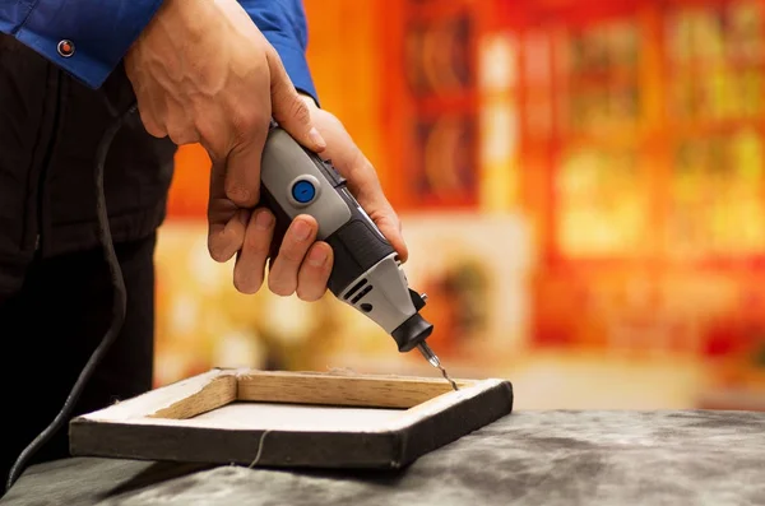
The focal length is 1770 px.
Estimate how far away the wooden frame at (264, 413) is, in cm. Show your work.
Edge pixels: (90, 413), (482, 427)
Actual span ≈ 23.5 cm
Apparent span = √((482 − 90)² + (427 − 413)²) = 392 px
Distance = focal length × actual span ÷ apparent span = 1770 × 23.5 ÷ 392 = 106.1 cm
